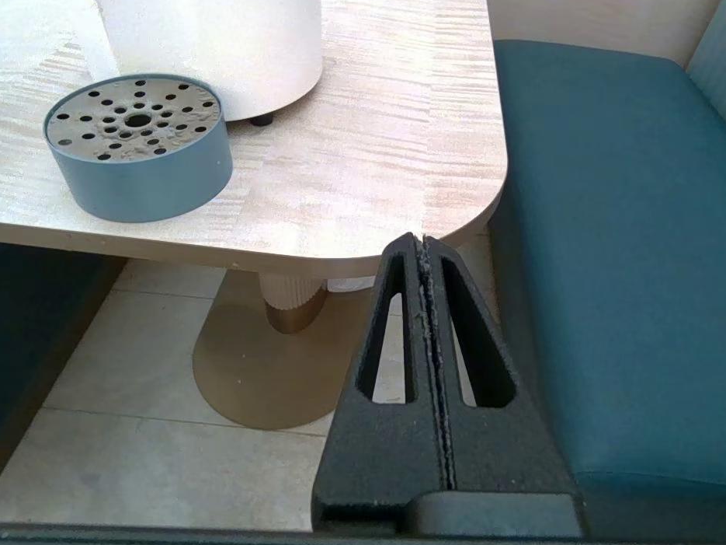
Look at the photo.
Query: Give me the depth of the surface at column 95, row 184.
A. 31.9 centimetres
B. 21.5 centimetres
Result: A
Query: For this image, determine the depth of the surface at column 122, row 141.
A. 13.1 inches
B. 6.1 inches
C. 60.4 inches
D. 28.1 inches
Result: A
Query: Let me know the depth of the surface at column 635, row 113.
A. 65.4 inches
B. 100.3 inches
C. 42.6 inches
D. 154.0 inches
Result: C
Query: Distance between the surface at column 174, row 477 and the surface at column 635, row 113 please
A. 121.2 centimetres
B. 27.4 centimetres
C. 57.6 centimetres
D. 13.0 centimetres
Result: A
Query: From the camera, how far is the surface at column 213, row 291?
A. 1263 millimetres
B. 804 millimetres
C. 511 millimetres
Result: A
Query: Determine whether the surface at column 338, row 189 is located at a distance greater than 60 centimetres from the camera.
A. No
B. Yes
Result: A
